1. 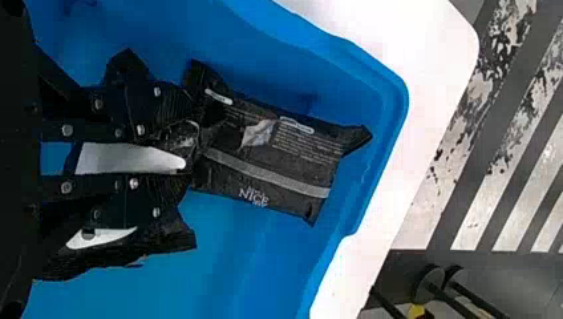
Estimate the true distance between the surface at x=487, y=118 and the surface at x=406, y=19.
195 cm
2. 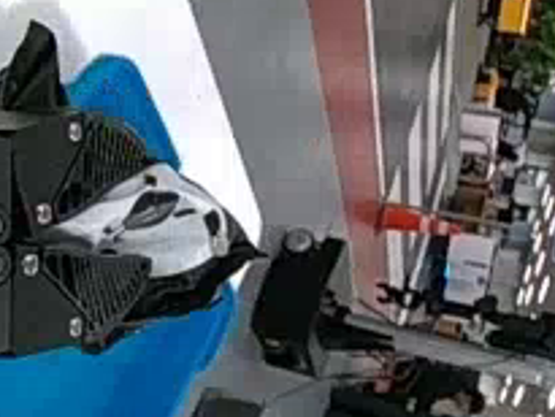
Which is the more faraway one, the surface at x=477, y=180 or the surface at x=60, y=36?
the surface at x=477, y=180
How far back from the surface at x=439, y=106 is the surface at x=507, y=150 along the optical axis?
302 cm
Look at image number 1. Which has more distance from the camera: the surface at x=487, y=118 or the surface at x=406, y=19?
the surface at x=487, y=118
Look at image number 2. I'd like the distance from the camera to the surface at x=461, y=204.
994 cm
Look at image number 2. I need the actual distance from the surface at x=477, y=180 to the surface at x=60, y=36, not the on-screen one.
1011 cm
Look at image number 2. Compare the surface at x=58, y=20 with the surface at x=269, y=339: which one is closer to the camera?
the surface at x=58, y=20
